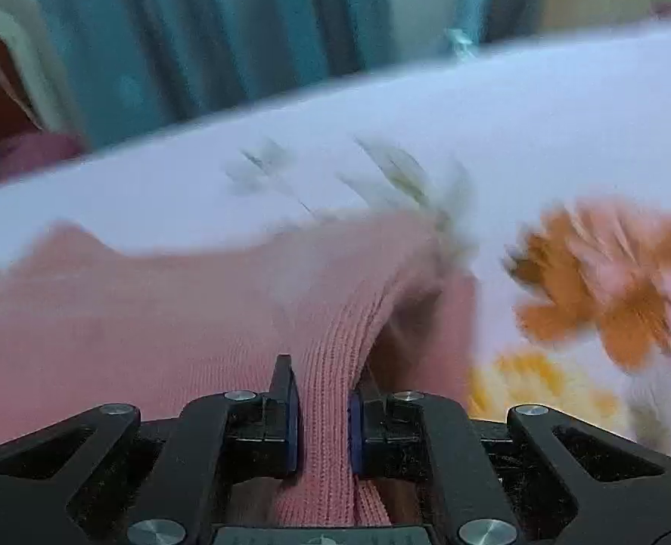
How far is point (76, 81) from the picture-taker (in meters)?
1.258

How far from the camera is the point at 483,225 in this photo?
29.5 cm

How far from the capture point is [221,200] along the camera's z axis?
14.80 inches

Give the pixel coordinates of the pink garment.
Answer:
(337, 353)

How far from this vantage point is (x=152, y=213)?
0.390m

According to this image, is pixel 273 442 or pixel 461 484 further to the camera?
pixel 273 442

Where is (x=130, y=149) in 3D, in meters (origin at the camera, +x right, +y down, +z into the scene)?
(-0.191, -0.114, 0.494)

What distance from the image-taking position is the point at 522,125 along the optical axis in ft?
1.170

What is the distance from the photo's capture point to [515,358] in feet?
0.740

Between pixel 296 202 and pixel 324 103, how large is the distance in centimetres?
13.1

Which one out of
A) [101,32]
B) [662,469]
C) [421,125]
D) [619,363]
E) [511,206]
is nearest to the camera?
[662,469]

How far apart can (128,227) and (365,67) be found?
914 millimetres

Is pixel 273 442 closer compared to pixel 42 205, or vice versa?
pixel 273 442

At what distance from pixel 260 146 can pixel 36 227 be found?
206mm

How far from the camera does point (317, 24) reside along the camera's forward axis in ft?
3.706

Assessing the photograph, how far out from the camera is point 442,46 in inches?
47.46

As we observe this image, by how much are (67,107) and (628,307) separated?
150.8 cm

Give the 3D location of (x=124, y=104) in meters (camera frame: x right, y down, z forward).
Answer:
(-0.523, -0.411, 1.283)
